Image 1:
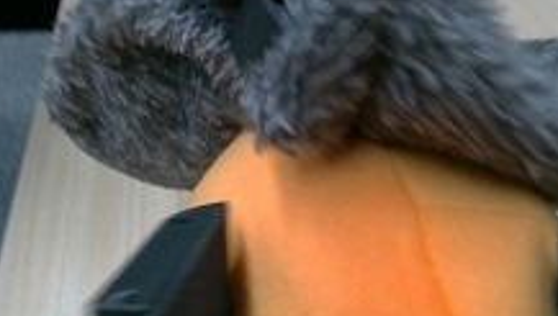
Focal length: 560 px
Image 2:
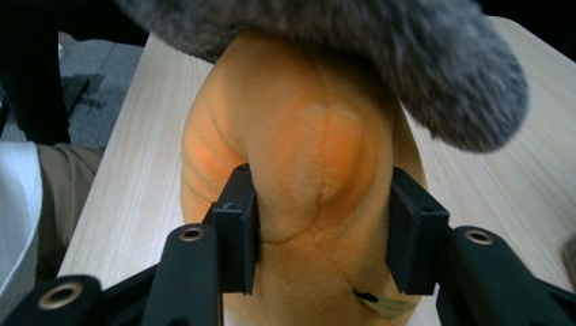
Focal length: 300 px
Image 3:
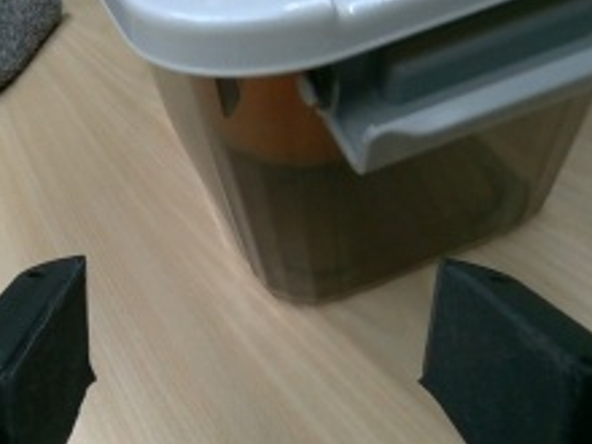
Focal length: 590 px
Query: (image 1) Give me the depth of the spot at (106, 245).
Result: 10.2 inches
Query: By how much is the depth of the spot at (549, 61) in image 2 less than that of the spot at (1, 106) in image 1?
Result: 40.5 inches
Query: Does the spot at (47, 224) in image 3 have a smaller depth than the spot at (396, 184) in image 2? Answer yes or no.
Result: No
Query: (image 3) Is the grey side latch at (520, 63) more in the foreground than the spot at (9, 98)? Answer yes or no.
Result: Yes
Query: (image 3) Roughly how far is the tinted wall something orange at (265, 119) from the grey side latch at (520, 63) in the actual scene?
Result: 2.4 inches
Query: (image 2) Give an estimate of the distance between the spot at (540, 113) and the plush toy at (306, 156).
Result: 15.2 inches
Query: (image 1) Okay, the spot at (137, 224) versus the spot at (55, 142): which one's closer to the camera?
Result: The spot at (137, 224)
